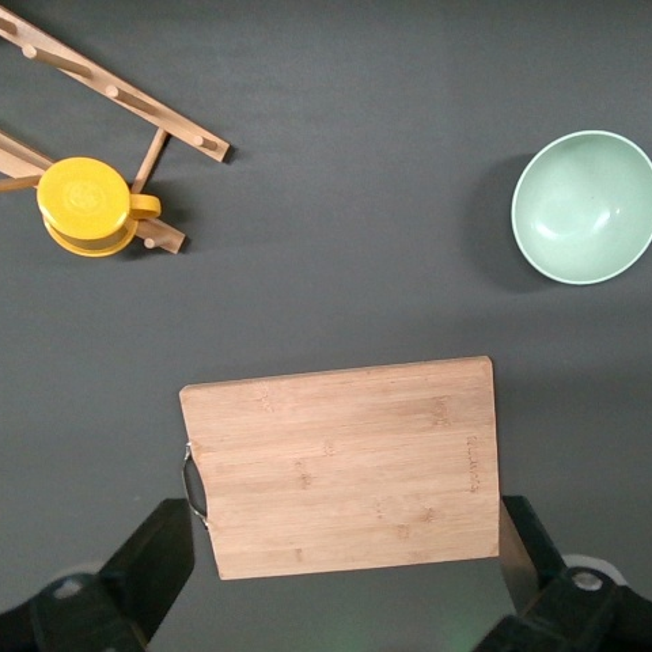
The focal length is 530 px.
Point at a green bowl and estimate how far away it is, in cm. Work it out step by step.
Location: (588, 197)
Endpoints: (586, 131), (586, 283)
Span in the image = 283 − 131 = 152 px
Physical span ≈ 13.6 cm
Distance = focal length × physical span ÷ span in the image = 530 × 13.6 ÷ 152 = 47.4 cm
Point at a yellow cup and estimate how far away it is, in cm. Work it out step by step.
Location: (91, 211)
Endpoints: (42, 176), (132, 237)
Span in the image = √((132 − 42)² + (237 − 176)²) = 109 px
Physical span ≈ 8.5 cm
Distance = focal length × physical span ÷ span in the image = 530 × 8.5 ÷ 109 = 41.3 cm
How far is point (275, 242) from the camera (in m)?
0.530
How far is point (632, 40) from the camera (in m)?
0.485
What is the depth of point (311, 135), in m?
0.505
